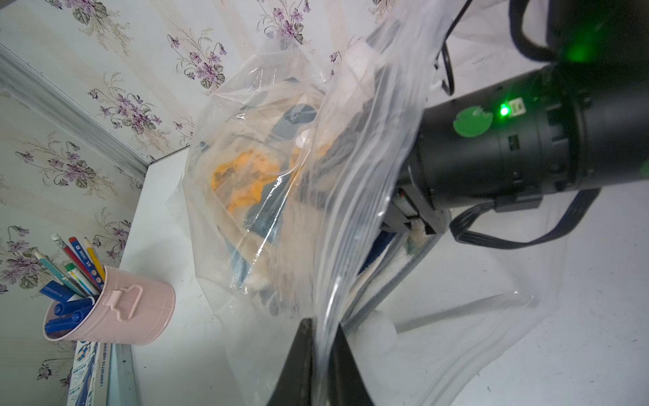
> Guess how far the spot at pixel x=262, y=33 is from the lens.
approx. 505 millimeters
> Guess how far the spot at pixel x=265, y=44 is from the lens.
approx. 520 millimeters
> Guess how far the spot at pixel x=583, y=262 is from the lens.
approx. 246 millimeters
